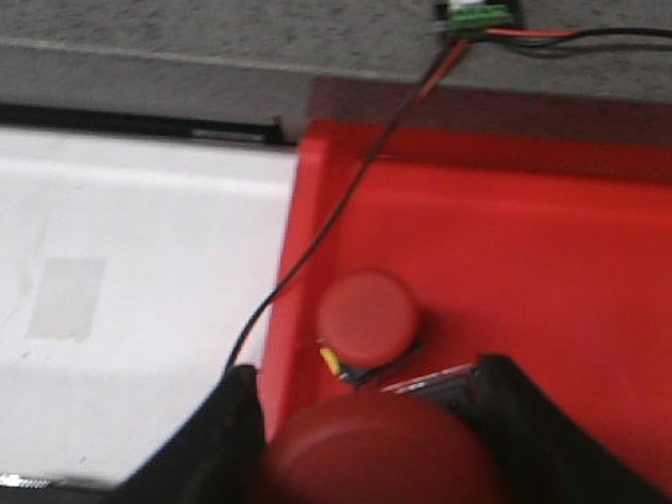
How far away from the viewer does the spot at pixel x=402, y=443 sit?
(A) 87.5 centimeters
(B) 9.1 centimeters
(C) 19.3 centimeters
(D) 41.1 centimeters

(B) 9.1 centimeters

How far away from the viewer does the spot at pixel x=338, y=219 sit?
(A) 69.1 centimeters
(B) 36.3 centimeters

(B) 36.3 centimeters

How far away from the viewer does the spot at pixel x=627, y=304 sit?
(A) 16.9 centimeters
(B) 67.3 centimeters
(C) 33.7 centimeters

(C) 33.7 centimeters

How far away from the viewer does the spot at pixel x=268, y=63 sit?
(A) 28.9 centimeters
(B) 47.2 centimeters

(A) 28.9 centimeters

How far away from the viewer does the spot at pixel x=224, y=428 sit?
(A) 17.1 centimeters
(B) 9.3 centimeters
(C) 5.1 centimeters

(B) 9.3 centimeters

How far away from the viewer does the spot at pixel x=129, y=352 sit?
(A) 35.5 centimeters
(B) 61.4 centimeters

(A) 35.5 centimeters

